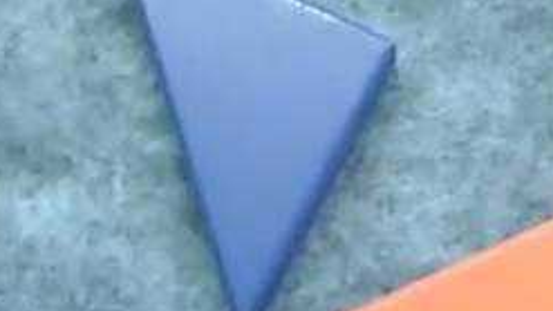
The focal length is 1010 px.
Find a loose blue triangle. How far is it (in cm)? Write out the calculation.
Location: (260, 112)
Edges: (174, 123), (393, 58)
Apparent span = √((393 - 174)² + (123 - 58)²) = 228 px
True span ≈ 3.2 cm
Distance from the camera = focal length · true span / apparent span = 1010 · 3.2 / 228 = 14.2 cm
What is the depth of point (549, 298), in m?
0.135
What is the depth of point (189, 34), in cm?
14.5
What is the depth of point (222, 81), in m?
0.144
